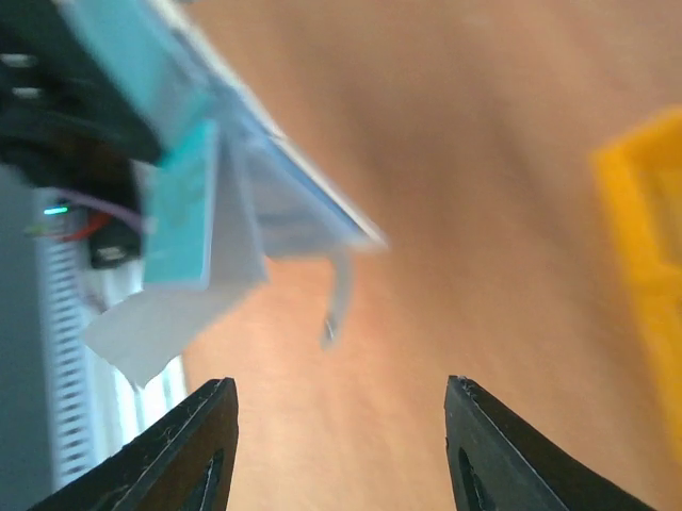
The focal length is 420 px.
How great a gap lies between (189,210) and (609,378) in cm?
33.2

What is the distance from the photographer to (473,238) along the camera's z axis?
0.37m

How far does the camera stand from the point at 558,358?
33.1cm

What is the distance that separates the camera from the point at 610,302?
33.7 cm

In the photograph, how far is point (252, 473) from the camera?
348 mm

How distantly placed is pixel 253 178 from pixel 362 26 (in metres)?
0.40

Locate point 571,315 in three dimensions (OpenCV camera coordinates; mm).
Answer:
(191, 52, 339)

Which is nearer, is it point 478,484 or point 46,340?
point 478,484

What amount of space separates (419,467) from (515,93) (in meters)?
0.35

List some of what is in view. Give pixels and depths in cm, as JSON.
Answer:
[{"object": "holder", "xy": [289, 203], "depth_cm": 16.7}]

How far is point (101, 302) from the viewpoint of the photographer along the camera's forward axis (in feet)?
1.39

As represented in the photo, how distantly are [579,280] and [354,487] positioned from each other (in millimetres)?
249

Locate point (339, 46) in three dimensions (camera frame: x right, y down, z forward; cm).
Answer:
(0.2, -23.2, 46.9)

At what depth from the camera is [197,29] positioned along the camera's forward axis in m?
0.52

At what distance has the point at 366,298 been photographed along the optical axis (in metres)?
0.38

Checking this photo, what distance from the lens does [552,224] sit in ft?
1.20

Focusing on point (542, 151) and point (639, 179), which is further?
point (542, 151)

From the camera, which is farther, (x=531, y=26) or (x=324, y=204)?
(x=531, y=26)
